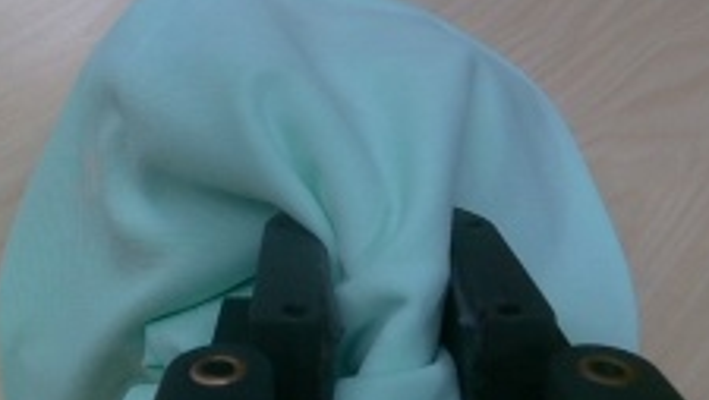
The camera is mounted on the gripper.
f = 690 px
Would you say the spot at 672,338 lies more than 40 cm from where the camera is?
no
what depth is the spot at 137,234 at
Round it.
The spot at 137,234 sits about 11 cm away.
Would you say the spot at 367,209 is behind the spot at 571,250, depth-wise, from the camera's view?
no
